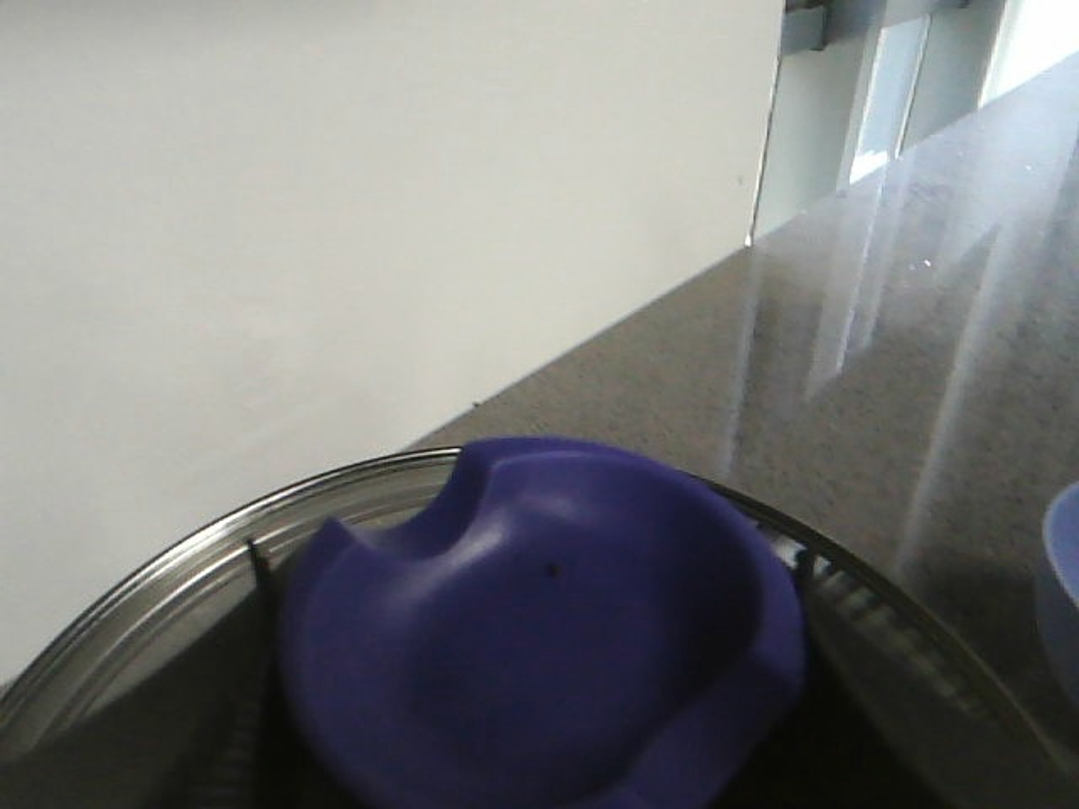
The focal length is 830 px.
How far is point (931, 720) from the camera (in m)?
0.087
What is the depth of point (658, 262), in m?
0.631
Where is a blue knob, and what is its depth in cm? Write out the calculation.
Pixel: (570, 636)
Edges: (284, 623), (801, 623)
Size in pixels = 801 - 284 = 517 px
Physical size ~ 5.8 cm
Distance = focal length * physical size / size in pixels = 830 * 5.8 / 517 = 9.3 cm
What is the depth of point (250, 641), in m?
0.099
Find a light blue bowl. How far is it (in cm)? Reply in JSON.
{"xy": [1051, 582], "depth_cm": 30.7}
